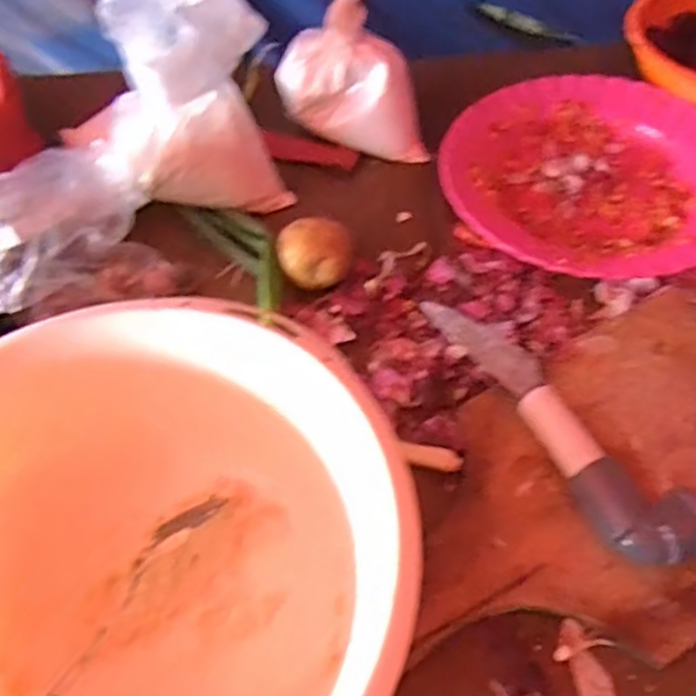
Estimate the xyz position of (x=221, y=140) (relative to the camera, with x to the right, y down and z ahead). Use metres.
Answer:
(-0.088, -0.144, 0.485)

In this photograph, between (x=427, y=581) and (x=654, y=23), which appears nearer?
(x=427, y=581)

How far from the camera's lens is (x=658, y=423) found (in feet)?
1.29

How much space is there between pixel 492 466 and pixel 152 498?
0.19 metres

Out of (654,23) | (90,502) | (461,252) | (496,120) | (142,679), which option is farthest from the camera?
(654,23)

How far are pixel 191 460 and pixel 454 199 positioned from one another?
0.828 ft

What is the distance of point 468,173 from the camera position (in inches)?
20.18

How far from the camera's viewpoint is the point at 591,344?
42.4 cm

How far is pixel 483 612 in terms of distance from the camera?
0.34 metres

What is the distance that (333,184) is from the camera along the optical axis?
1.776 feet

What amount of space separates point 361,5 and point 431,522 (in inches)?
14.43

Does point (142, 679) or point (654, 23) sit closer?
point (142, 679)

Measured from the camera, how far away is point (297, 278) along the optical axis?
461mm

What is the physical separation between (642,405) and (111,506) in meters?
0.30

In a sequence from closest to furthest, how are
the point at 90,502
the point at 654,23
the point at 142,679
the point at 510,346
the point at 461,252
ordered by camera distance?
1. the point at 142,679
2. the point at 90,502
3. the point at 510,346
4. the point at 461,252
5. the point at 654,23

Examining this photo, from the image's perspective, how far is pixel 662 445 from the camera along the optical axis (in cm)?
38.4

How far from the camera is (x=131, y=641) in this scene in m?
0.35

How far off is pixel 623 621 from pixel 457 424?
13.2 centimetres

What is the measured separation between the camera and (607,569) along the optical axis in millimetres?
345

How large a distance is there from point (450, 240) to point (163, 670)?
0.32 meters

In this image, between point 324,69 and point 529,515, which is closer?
point 529,515

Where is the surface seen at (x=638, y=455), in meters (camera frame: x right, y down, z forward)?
(0.160, 0.059, 0.379)

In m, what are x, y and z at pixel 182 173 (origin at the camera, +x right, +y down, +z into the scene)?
(-0.112, -0.118, 0.476)
